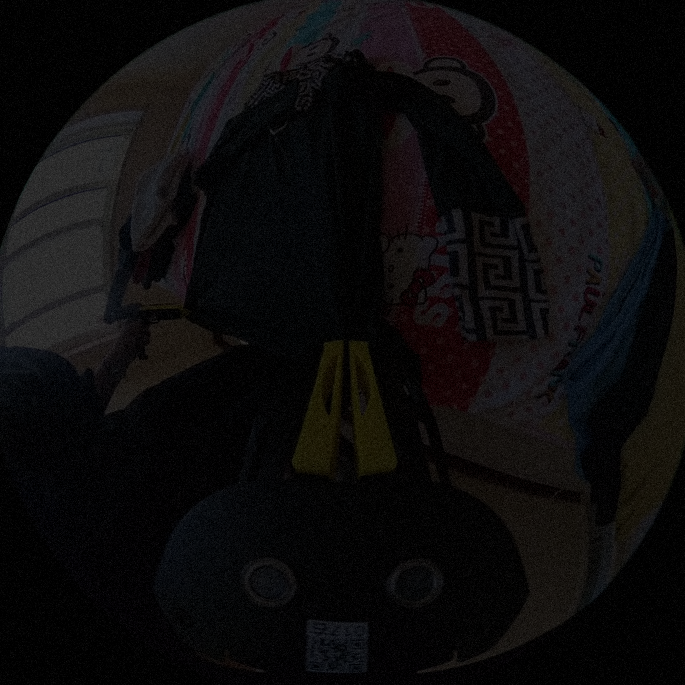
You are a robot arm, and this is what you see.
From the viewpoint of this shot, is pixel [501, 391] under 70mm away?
No

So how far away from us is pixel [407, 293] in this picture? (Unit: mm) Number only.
176

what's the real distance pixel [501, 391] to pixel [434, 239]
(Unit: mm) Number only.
159

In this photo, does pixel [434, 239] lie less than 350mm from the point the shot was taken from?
Yes

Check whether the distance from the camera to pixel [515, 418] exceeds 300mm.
No

